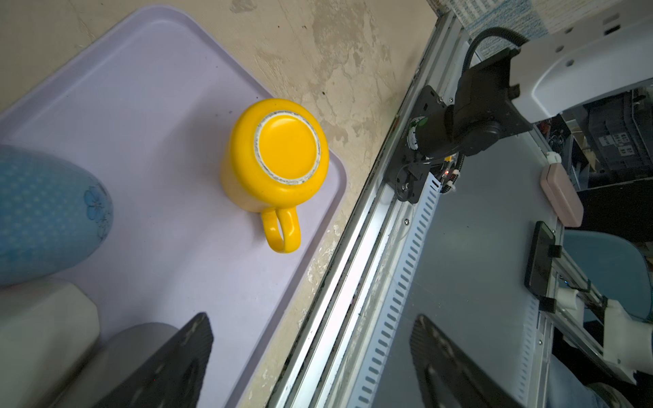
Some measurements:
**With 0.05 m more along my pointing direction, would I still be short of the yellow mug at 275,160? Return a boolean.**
true

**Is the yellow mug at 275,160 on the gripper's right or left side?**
left

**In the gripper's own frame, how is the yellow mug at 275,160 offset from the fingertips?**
left: 0.028 m, then up: 0.037 m, then forward: 0.092 m

